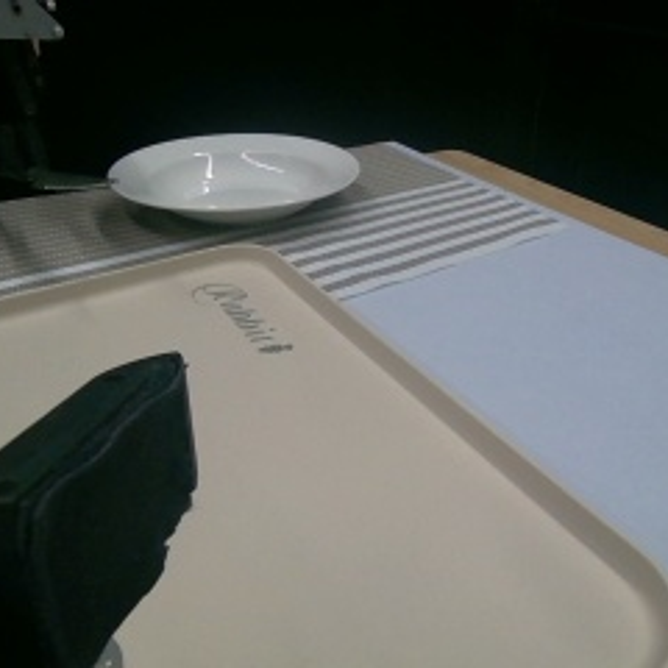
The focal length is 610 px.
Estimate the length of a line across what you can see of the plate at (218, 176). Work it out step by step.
Physical span ≈ 20.6 cm
Edges: (109, 178), (354, 178)
Apparent span = 354 - 109 = 245 px
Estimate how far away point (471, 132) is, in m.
1.213
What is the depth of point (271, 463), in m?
0.278
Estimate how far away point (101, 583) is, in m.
0.064
